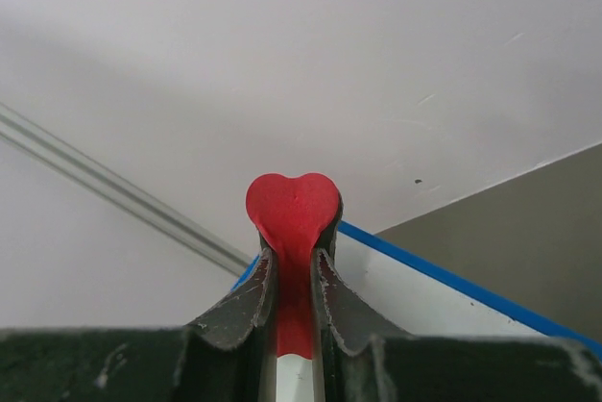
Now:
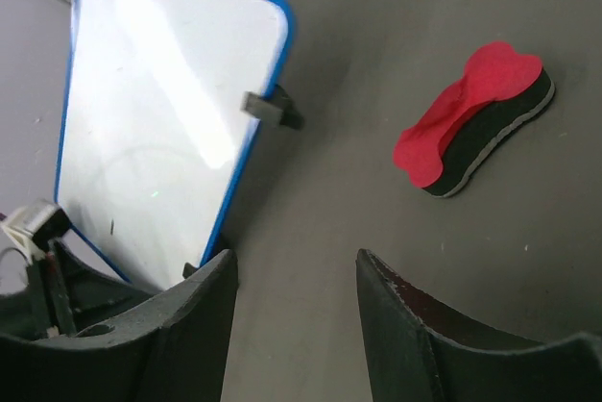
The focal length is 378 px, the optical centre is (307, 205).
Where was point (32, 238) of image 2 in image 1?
out of view
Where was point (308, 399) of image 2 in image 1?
out of view
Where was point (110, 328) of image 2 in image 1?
on the gripper
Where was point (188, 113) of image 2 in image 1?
out of view
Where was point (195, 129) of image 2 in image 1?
out of view
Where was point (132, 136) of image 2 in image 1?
out of view
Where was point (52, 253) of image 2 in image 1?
out of view
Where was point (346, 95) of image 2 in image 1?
out of view
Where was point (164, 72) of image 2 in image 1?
out of view
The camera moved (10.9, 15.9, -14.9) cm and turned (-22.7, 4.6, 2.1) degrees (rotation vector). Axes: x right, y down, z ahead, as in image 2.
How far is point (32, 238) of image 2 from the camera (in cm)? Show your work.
Same point in image 1: out of view, so can't triangulate
Depth ~ 35.2 cm
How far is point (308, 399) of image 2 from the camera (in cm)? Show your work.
Same point in image 1: out of view, so can't triangulate
Depth ~ 20.6 cm
